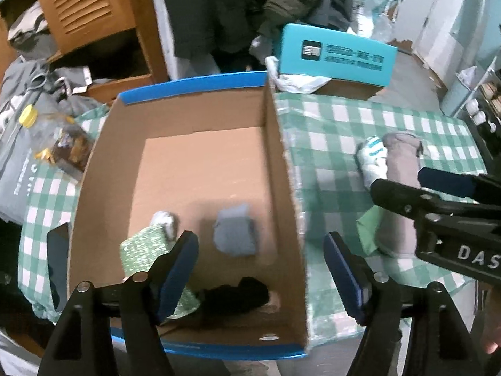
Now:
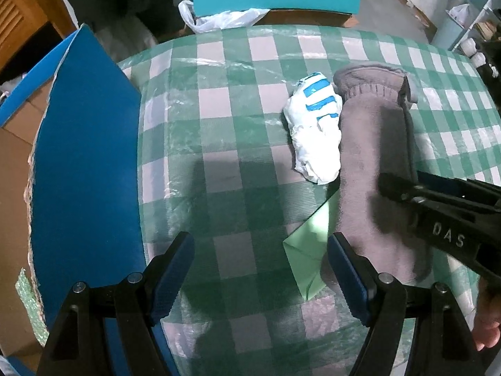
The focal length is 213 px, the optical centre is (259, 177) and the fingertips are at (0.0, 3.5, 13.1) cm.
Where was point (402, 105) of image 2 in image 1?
[417, 156]
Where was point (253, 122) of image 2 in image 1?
[338, 156]
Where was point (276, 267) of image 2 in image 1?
[352, 234]
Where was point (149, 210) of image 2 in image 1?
[294, 194]
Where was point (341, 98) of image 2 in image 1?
[386, 149]
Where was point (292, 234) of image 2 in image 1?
[360, 217]
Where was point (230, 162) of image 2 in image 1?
[329, 176]
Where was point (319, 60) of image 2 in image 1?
[370, 125]
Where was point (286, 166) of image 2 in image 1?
[357, 182]
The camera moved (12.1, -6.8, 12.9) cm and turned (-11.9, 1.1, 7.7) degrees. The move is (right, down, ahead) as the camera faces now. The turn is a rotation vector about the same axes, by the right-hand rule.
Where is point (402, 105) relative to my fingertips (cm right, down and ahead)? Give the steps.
In image 1: (417, 156)
Lens distortion: too large to triangulate
Depth ≈ 15.4 cm
Right of the camera ≈ 13.0 cm
Down from the camera ≈ -6.5 cm
Offset = (right, down, depth) - fingertips = (13.0, -6.5, 15.4) - (0.0, 3.5, 13.1) = (13.0, -10.0, 2.3) cm
Between the fingers? no
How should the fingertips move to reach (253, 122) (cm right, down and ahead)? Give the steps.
In image 1: (338, 156)
Lens distortion: too large to triangulate
Depth ≈ 19.3 cm
Right of the camera = (x - centre x) * depth / focal length = (253 - 259) * 19.3 / 213 = -0.5 cm
Down from the camera = (y - centre y) * depth / focal length = (122 - 177) * 19.3 / 213 = -5.0 cm
Offset = (right, down, depth) - fingertips = (-0.5, -5.0, 19.3) - (0.0, 3.5, 13.1) = (-0.5, -8.5, 6.2) cm
Between the fingers? no
